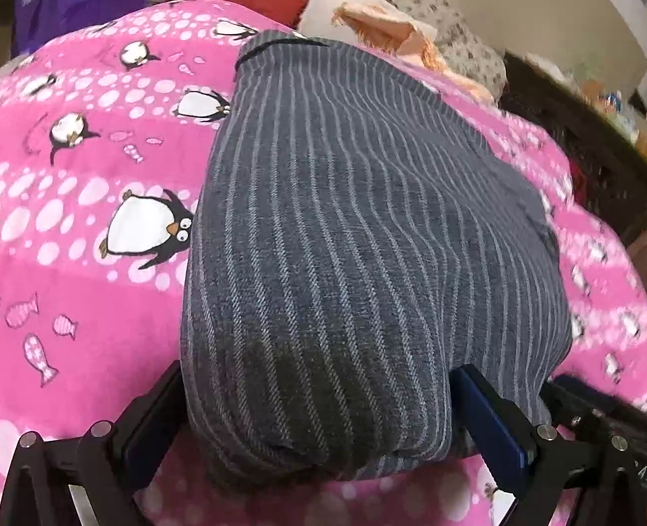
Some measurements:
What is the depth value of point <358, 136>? Estimated at 14.2 cm.
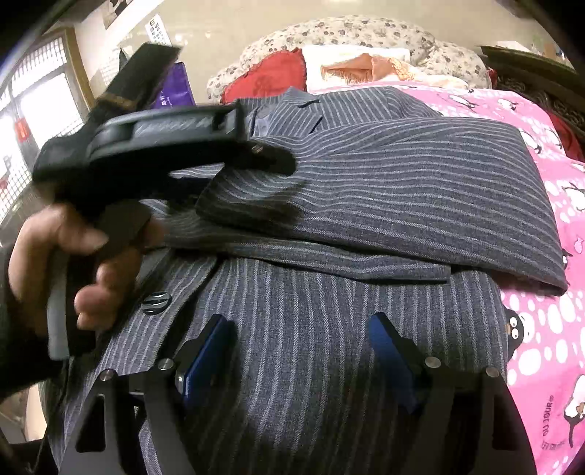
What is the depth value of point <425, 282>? Estimated at 10.5 cm.
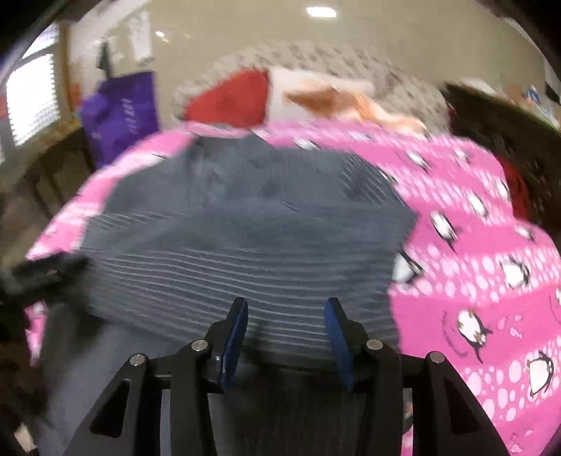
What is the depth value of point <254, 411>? Estimated at 11.4 cm.
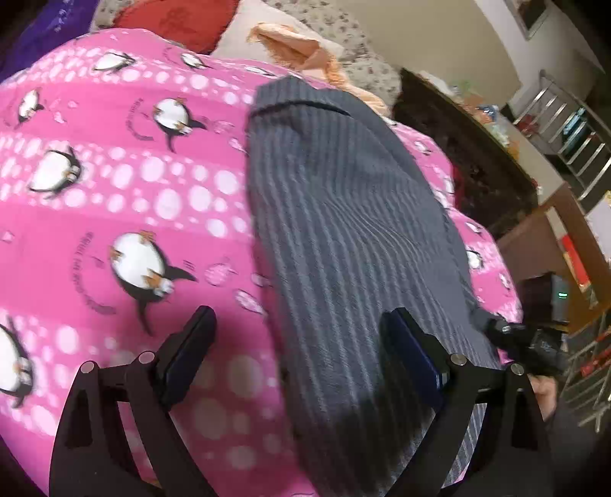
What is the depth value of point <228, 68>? Estimated at 23.9 cm.
